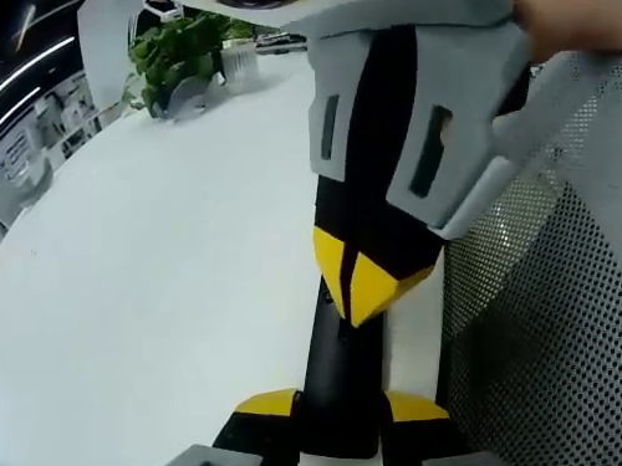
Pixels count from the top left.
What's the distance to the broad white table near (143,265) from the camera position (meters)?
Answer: 0.194 meters
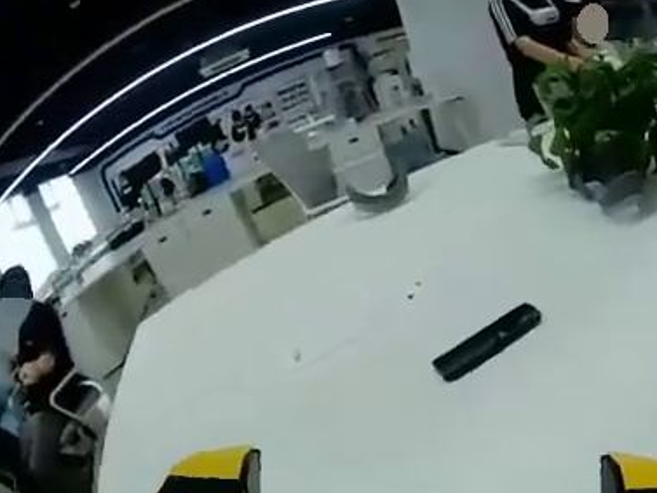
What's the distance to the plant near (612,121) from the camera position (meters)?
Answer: 0.506 meters
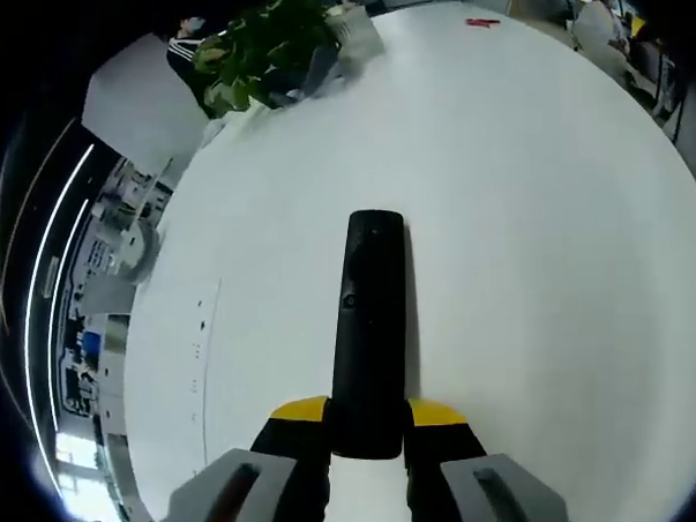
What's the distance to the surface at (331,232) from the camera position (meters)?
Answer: 0.204 meters
